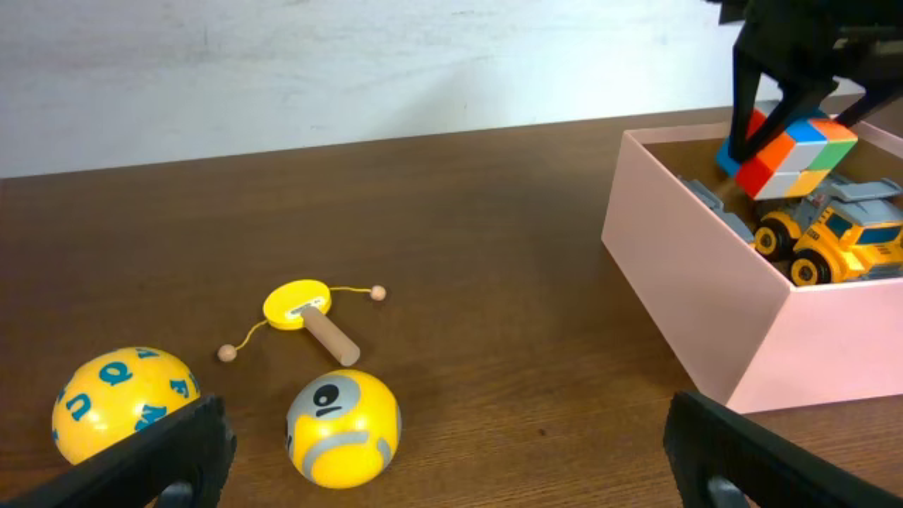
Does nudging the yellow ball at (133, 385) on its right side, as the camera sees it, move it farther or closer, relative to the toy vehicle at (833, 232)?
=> farther
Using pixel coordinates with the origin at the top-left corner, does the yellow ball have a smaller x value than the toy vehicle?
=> yes
